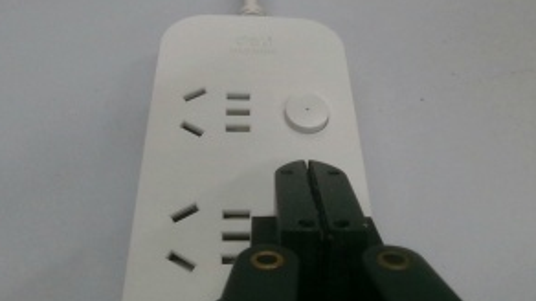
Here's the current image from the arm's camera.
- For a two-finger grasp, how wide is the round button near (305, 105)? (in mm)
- around 14 millimeters
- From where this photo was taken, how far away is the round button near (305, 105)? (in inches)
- around 5.1 inches
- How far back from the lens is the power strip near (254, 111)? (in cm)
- around 12.9 centimeters
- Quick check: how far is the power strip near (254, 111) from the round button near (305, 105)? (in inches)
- around 0.7 inches
